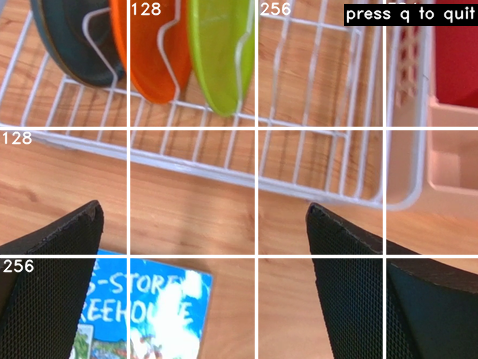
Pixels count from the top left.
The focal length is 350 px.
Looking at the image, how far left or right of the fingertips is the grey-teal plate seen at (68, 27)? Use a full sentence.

I need to move sideways to line up with the grey-teal plate seen at (68, 27), and the move is 4.1 inches left.

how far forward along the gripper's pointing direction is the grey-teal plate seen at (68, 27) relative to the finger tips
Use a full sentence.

The along-axis distance from the fingertips to the grey-teal plate seen at (68, 27) works out to 6.6 inches.

